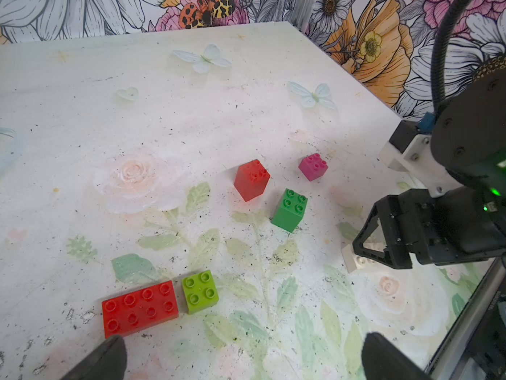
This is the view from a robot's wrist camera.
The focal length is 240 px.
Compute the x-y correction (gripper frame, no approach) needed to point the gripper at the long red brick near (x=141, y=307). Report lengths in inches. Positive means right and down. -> -3.9, 3.5
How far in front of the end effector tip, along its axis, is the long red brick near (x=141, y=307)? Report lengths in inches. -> 4.0
